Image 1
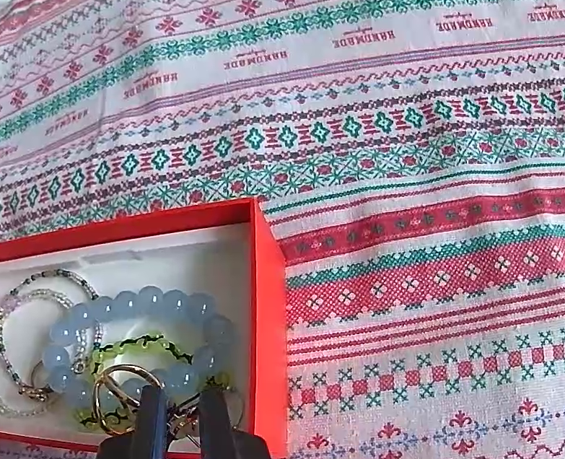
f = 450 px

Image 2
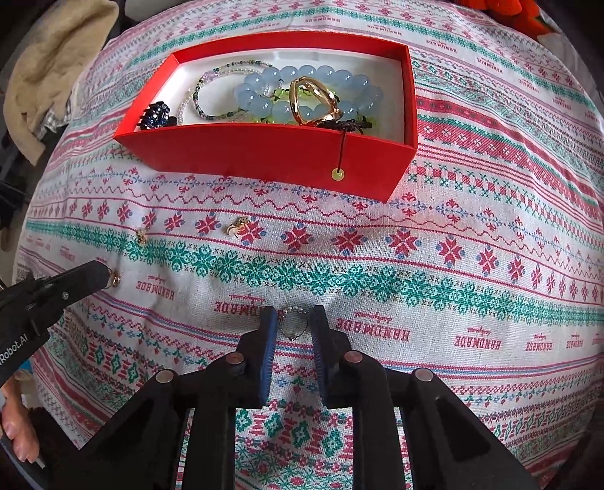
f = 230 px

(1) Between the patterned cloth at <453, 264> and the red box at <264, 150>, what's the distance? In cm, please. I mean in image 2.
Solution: About 11.5cm, straight-line.
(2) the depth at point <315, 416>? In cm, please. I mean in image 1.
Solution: Looks like 17.1cm.
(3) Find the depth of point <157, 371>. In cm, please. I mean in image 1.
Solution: 15.4cm from the camera.
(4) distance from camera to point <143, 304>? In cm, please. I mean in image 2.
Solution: The camera is 13.2cm from point <143, 304>.
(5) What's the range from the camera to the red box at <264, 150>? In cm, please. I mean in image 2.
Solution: Its depth is about 10.5cm.
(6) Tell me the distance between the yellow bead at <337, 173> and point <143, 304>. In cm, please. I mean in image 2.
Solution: Best guess: 14.6cm.
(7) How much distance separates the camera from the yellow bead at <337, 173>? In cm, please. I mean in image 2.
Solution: The camera is 9.6cm from the yellow bead at <337, 173>.
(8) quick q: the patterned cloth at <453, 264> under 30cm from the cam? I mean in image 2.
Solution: Yep
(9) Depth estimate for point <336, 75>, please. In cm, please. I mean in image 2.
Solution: Close to 10.2cm.
